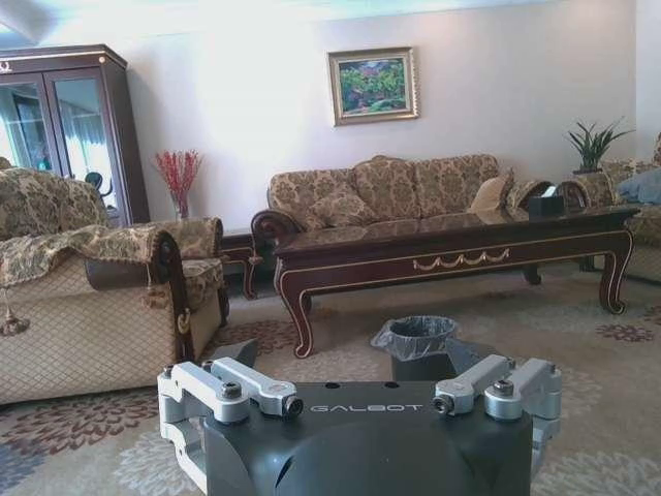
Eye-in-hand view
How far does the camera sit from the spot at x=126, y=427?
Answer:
about 1.39m
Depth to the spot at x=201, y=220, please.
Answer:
about 2.31m
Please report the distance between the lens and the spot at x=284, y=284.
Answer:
about 1.80m
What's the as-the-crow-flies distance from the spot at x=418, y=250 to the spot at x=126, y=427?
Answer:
about 1.33m
